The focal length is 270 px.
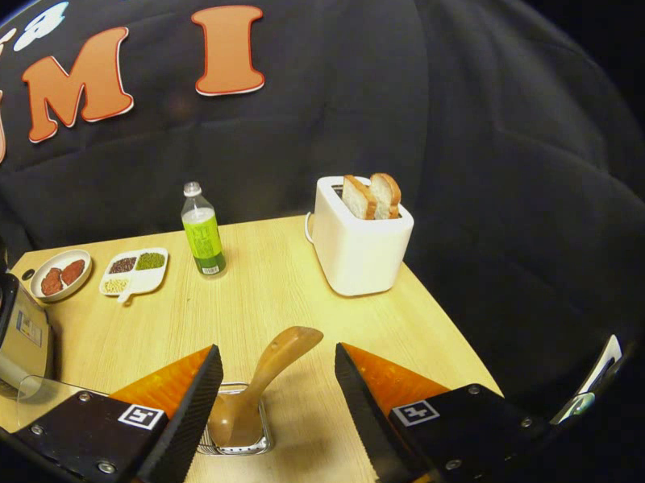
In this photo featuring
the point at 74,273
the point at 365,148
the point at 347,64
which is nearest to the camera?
the point at 74,273

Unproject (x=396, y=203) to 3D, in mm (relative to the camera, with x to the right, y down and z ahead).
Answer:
(111, -63, 369)

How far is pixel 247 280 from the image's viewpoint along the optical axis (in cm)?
46.5

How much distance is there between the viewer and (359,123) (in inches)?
24.60

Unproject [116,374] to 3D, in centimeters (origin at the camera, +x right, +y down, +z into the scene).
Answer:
(-29.4, 23.7, 24.5)

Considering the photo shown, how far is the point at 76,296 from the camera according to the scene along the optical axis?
14.23 inches

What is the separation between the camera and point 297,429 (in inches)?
9.17

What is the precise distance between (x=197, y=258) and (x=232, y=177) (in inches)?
11.24

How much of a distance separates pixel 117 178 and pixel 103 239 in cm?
23.9

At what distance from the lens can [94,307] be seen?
0.349 metres

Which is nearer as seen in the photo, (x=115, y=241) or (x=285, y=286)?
(x=285, y=286)

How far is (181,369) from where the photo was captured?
0.322ft

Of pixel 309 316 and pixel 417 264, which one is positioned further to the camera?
pixel 417 264

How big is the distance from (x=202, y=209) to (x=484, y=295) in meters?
0.779

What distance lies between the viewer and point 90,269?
42.6 centimetres

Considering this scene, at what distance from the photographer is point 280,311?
405 mm

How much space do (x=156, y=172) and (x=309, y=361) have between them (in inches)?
23.19

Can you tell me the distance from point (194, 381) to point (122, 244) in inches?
25.89

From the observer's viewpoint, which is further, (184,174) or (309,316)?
(184,174)

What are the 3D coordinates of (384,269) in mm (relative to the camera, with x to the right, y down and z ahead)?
(101, 50, 404)

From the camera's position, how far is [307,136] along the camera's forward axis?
0.604m

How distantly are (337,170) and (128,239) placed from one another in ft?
2.052

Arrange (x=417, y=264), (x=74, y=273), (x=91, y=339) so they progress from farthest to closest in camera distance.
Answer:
(x=417, y=264) → (x=74, y=273) → (x=91, y=339)
